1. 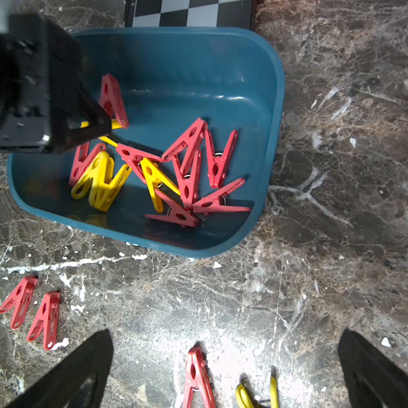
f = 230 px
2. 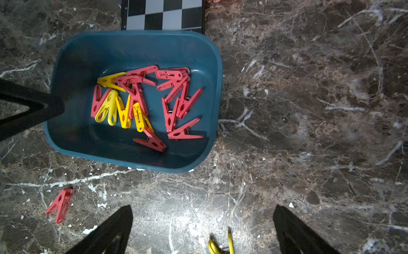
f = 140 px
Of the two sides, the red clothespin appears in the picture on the left.
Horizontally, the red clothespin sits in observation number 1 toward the left.
